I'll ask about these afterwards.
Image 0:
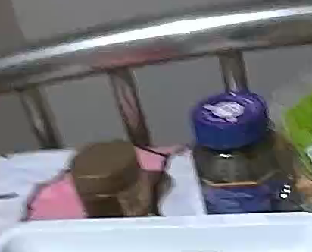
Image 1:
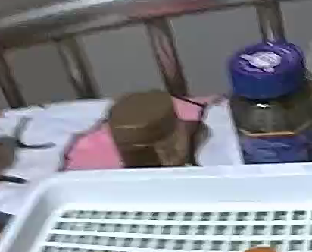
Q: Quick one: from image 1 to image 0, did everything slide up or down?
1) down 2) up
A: 1
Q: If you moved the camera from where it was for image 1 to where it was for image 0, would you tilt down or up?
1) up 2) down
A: 1
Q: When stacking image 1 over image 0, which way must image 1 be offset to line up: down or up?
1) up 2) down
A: 2
